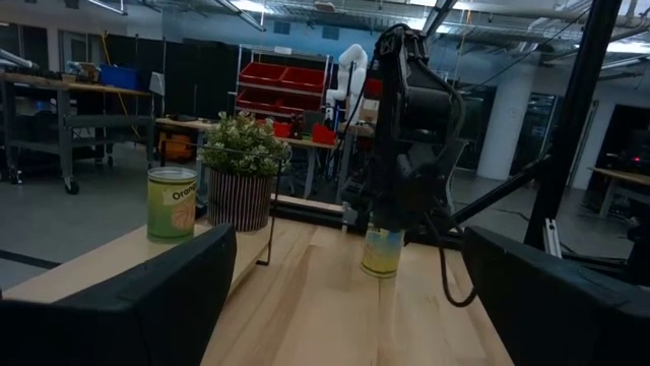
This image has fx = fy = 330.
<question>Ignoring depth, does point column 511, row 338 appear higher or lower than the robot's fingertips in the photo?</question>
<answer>lower</answer>
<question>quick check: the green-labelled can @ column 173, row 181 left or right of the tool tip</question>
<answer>left</answer>
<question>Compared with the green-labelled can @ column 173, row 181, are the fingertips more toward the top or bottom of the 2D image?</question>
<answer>bottom</answer>
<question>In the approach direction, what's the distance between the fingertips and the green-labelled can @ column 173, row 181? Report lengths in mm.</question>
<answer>around 333 mm</answer>
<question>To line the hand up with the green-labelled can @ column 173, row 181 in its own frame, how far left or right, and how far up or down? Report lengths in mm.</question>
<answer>left by 226 mm; down by 94 mm</answer>
